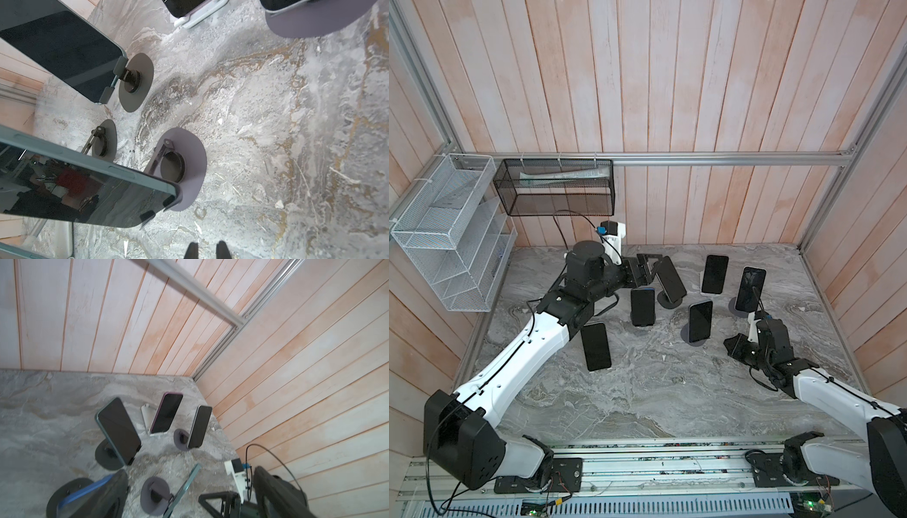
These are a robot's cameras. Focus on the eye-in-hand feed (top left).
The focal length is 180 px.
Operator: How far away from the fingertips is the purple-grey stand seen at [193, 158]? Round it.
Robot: 4 in
